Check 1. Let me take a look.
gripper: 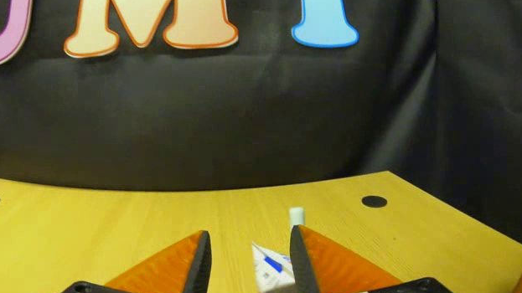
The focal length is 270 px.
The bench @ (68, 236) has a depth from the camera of 13.1 inches.
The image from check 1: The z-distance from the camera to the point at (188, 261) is 4.2 inches.
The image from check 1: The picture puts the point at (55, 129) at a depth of 17.9 inches.
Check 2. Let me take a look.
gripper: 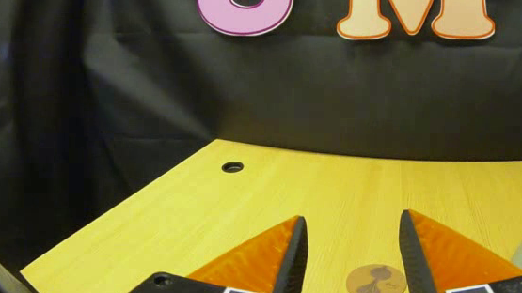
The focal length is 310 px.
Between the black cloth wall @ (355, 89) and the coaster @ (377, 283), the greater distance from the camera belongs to the black cloth wall.
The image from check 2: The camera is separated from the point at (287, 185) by 24.2 inches.
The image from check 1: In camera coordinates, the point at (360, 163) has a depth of 26.6 inches.
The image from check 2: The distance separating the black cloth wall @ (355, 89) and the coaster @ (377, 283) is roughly 18.5 inches.
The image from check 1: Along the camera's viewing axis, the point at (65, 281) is 9.4 inches out.
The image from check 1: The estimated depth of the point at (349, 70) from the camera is 22.9 inches.
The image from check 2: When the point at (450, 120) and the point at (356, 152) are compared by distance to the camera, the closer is the point at (450, 120).
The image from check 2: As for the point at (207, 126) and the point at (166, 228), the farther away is the point at (207, 126).
